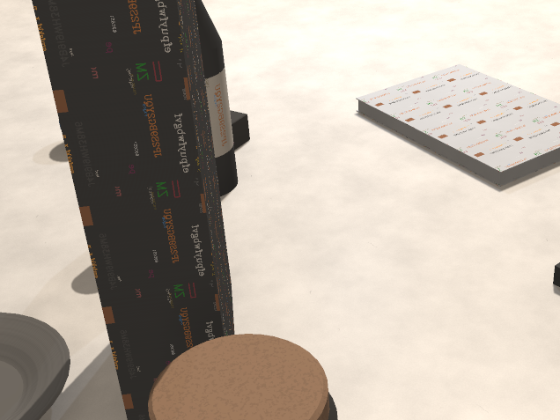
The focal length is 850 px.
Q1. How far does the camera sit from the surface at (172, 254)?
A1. 41.0 cm

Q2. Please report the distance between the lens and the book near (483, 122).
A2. 84.2 cm

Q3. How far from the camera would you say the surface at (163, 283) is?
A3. 41.9 cm

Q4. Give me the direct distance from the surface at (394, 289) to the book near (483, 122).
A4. 27.3 cm

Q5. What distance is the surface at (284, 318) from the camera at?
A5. 62.3 cm

